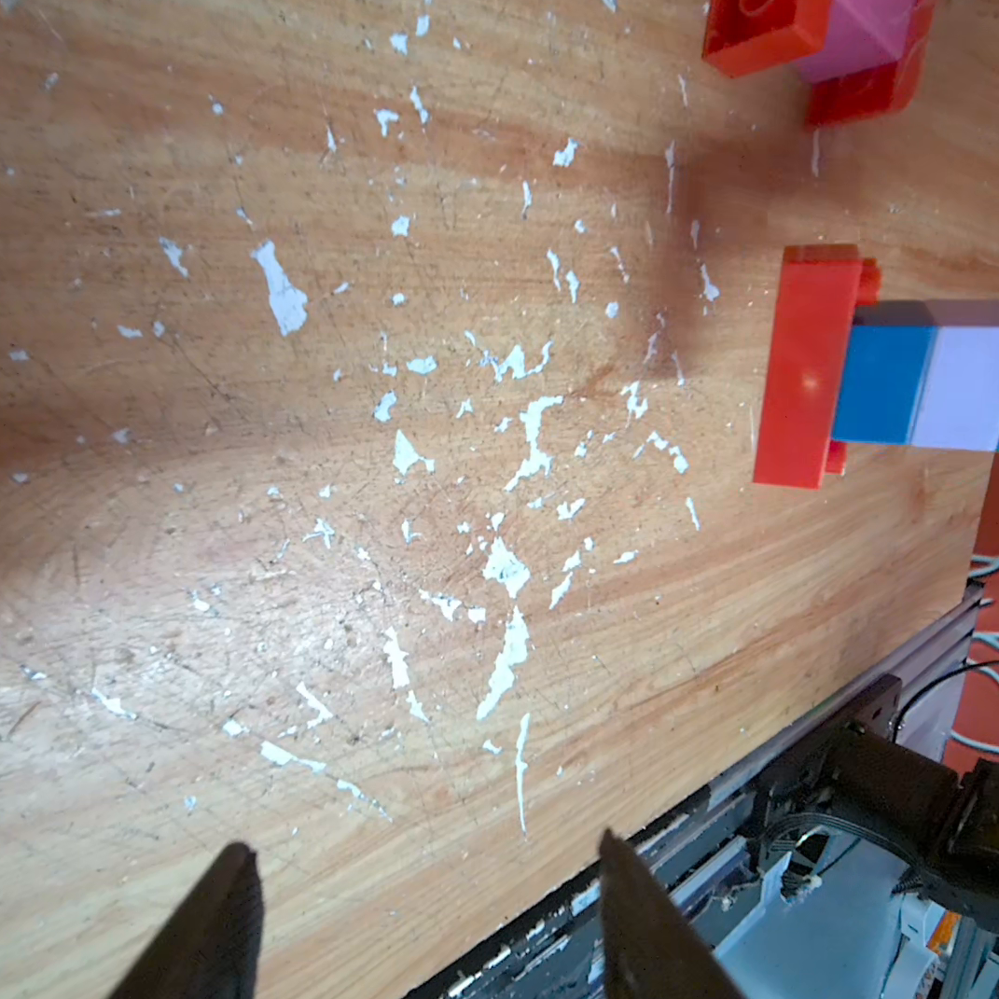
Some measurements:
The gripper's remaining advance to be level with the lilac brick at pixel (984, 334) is 11.0 cm.
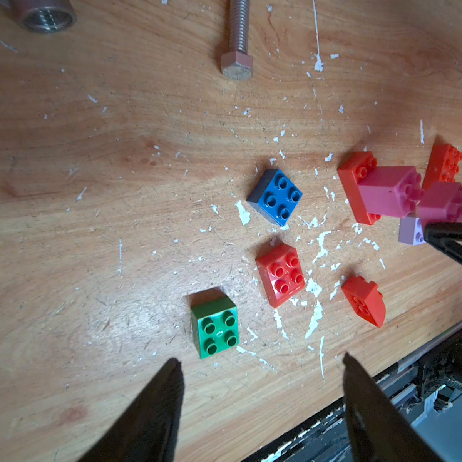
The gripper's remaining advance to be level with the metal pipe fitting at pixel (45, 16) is 9.8 cm.
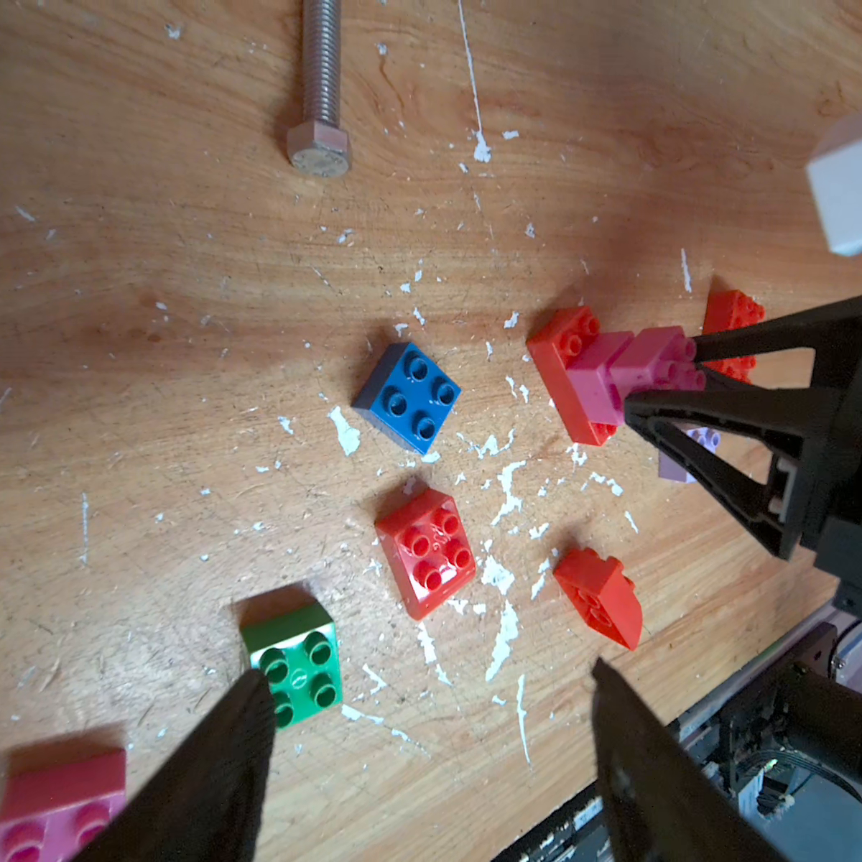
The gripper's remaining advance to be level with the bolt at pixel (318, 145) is 12.7 cm.
